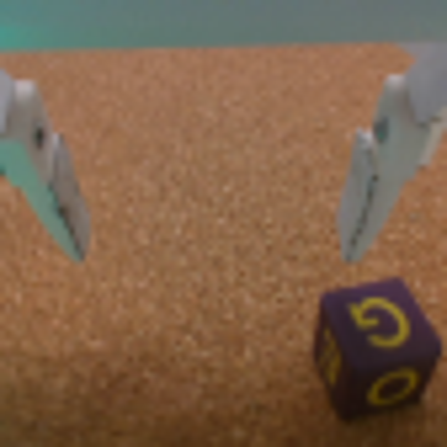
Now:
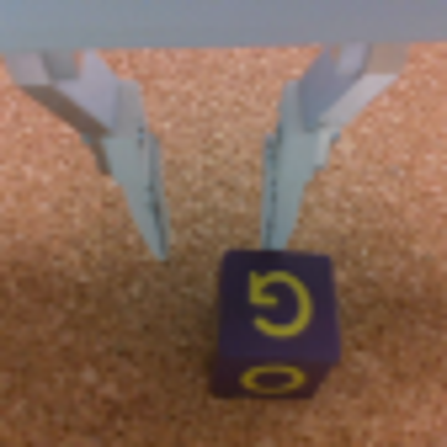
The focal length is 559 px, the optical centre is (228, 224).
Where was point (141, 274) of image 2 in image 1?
[248, 341]
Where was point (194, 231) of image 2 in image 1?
[278, 297]
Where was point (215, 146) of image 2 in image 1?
[268, 226]
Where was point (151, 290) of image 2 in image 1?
[262, 351]
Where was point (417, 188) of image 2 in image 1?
[439, 225]
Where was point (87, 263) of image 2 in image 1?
[201, 341]
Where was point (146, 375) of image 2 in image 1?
[285, 421]
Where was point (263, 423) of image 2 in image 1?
[394, 437]
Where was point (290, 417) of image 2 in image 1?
[413, 428]
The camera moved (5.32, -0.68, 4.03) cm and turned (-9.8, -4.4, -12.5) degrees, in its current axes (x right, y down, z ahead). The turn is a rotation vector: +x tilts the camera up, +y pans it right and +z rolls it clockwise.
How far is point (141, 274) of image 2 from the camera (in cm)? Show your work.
Same point in image 1: (248, 341)
Lens distortion: small
Corrected for the turn = (248, 341) rotated by (9.8, 4.4, 12.5) degrees = (275, 251)
Shift in x = 275 - 141 = 134 px
Pixels from centre = 275 - 228 = 47 px
Depth = (focal length * move right - pixels from centre * move ahead) / shift = (559 * 5.32 - 47 * 4.03) / 134 = (2973.88 - 189.41) / 134 = 2784.47 / 134 = 20.8 cm
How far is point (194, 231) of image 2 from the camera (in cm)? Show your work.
Same point in image 1: (278, 297)
Lens distortion: small
Corrected for the turn = (278, 297) rotated by (9.8, 4.4, 12.5) degrees = (314, 216)
Shift in x = 314 - 194 = 120 px
Pixels from centre = 314 - 228 = 86 px
Depth = (focal length * move right - pixels from centre * move ahead) / shift = (559 * 5.32 - 86 * 4.03) / 120 = (2973.88 - 346.58) / 120 = 2627.3 / 120 = 21.9 cm
